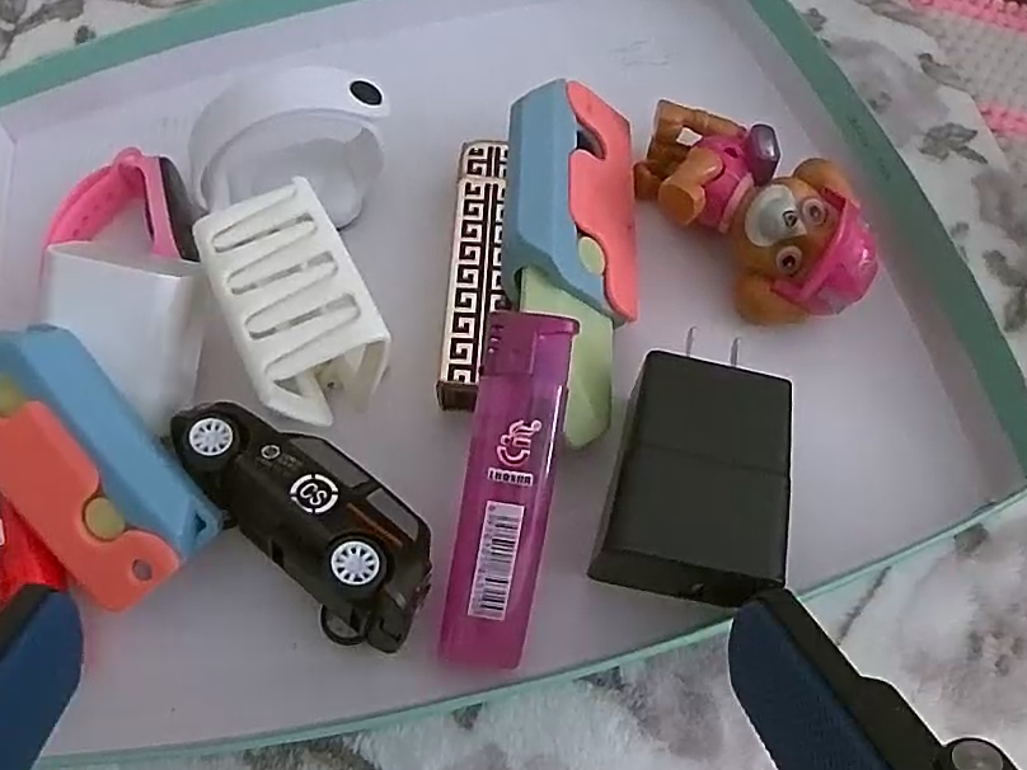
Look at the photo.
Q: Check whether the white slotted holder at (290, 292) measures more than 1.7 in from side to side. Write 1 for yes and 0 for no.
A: 0
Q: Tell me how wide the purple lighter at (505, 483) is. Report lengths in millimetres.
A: Somewhere near 20 mm.
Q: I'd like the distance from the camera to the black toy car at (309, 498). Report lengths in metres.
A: Approximately 0.166 m.
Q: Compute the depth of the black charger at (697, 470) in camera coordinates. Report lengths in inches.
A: It's roughly 6.3 in from the lens.
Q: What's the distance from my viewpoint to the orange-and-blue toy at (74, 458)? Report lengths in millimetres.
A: Around 167 mm.
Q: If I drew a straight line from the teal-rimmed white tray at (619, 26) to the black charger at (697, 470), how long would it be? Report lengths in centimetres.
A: My estimate is 18.3 cm.
